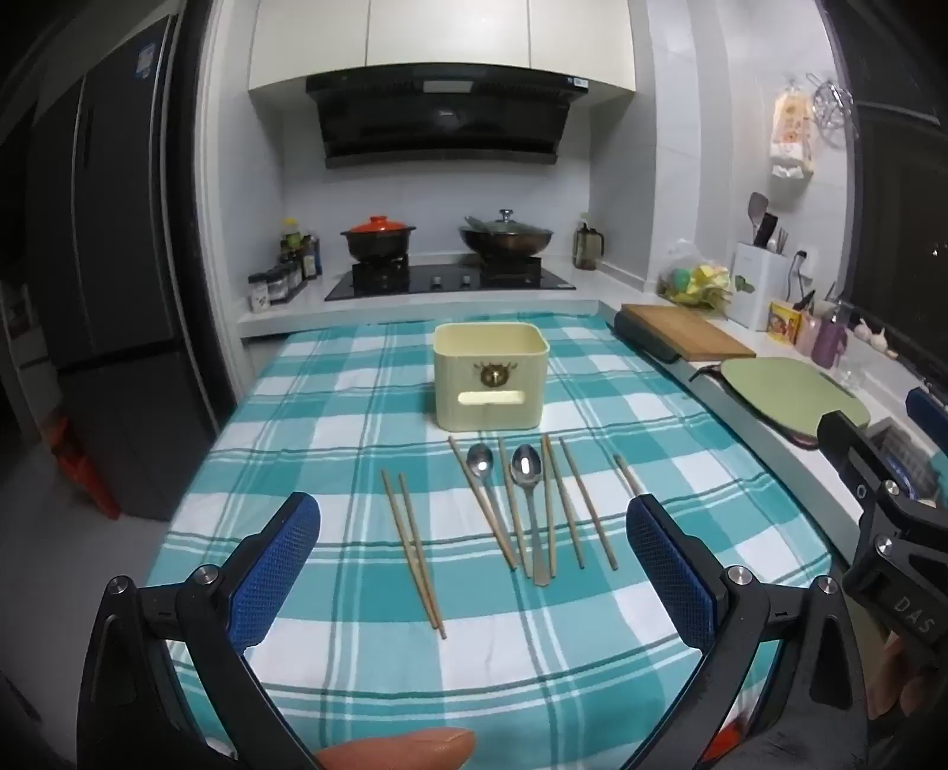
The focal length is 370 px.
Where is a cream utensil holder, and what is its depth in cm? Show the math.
Location: (489, 367)
Opposite edges: (435, 378), (545, 374)
Span in the image = √((545 - 435)² + (378 - 374)²) = 110 px
Physical span ≈ 15.2 cm
Distance = focal length · physical span / span in the image = 370 · 15.2 / 110 = 51.1 cm
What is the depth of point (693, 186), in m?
0.893
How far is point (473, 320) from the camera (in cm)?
92.9
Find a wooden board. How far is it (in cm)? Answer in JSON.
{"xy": [682, 330], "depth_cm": 70.9}
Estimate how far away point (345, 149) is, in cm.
104.0
